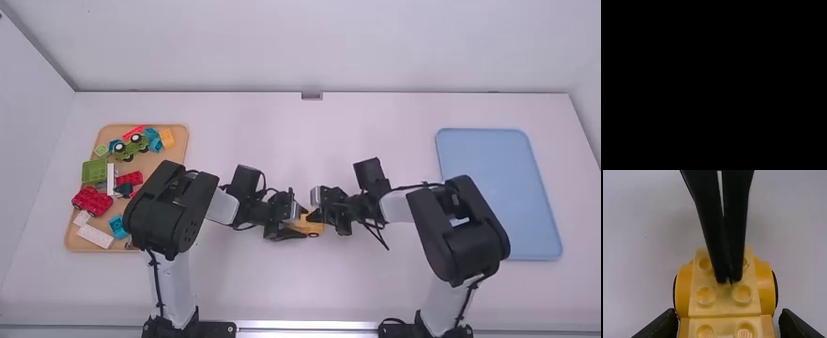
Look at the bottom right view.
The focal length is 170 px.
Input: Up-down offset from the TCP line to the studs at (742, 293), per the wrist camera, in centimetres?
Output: up by 2.3 centimetres
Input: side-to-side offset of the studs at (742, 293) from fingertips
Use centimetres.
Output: right by 0.7 centimetres
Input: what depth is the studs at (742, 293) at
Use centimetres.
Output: 7.8 centimetres
